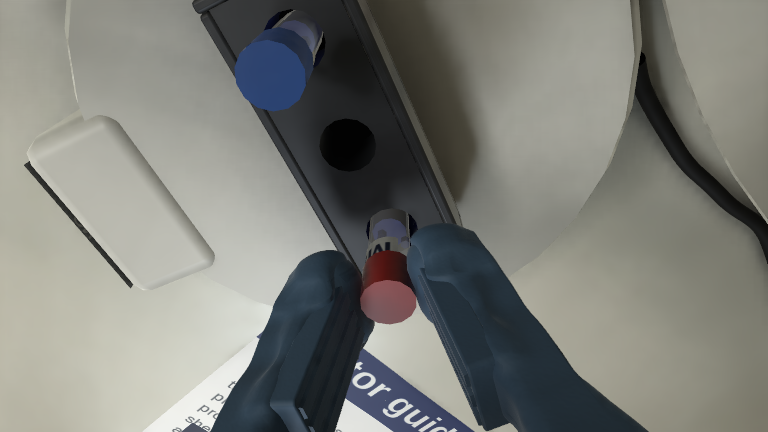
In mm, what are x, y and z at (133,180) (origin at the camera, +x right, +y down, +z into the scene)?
(-74, -10, 155)

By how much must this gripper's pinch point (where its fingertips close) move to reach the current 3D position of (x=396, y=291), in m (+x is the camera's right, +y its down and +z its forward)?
(0.001, 0.002, -0.011)

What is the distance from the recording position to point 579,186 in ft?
0.518

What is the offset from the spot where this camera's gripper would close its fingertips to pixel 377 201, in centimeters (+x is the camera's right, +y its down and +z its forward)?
(-0.3, -1.8, 1.0)

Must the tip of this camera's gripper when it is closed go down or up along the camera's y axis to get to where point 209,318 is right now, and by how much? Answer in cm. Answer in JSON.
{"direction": "down", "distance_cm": 3.4}

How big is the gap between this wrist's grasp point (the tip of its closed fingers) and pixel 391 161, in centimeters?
2.8

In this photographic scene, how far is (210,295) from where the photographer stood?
0.242 meters

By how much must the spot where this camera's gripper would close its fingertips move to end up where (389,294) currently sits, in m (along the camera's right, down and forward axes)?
(0.000, 0.002, -0.011)

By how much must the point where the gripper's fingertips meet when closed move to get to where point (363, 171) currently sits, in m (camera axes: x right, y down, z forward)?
(-0.006, -0.025, 0.006)

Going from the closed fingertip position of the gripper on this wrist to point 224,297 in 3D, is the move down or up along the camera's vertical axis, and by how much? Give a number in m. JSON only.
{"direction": "down", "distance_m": 0.023}

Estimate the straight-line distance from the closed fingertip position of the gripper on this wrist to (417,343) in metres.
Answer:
0.144

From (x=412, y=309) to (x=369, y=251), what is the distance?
1.8cm

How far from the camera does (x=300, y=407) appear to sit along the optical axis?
8.7cm

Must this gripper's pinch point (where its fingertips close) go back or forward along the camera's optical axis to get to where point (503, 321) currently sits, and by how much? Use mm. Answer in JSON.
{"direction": "back", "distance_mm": 32}

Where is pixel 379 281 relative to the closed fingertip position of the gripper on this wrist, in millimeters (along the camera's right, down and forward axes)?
(-2, -1, -13)

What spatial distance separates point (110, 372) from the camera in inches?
10.52

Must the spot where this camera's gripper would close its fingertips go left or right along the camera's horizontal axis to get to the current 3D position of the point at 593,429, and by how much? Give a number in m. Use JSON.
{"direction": "right", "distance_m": 0.026}

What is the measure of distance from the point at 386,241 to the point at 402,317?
0.061 feet

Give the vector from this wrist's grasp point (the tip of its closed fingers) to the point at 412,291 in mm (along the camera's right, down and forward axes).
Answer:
(5, 2, -11)
